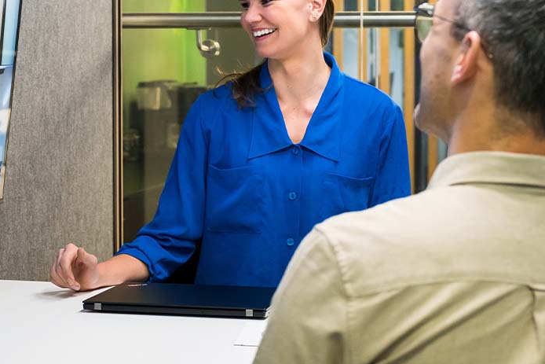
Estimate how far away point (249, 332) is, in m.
1.968
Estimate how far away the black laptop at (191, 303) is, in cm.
216.6
